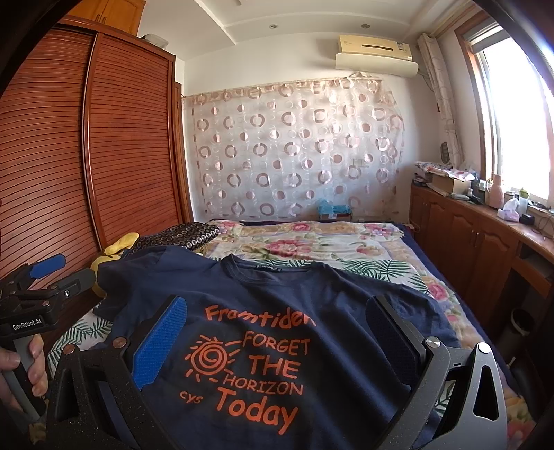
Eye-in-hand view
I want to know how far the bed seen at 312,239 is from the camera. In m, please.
I'd say 1.297 meters.
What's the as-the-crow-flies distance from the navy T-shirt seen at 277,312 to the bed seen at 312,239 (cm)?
It comes to 101.0 centimeters.
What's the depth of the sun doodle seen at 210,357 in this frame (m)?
Approximately 0.233 meters.
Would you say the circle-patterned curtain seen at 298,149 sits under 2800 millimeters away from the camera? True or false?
True
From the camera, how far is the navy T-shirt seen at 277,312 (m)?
Estimated at 0.316 meters.
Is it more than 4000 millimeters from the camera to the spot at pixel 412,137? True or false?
False
